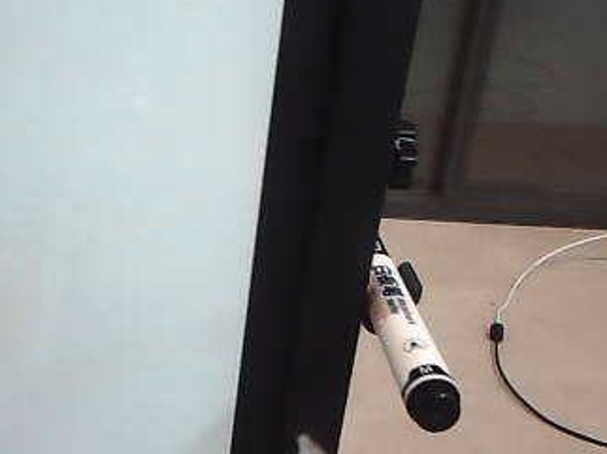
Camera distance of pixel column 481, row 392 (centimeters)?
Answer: 161 centimeters
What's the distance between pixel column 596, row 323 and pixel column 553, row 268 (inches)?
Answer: 8 inches
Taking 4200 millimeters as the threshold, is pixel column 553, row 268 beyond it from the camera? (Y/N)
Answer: N
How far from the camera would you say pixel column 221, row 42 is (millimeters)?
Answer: 244 millimeters
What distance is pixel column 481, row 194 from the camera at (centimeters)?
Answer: 213 centimeters
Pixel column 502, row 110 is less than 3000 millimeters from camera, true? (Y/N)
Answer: Y
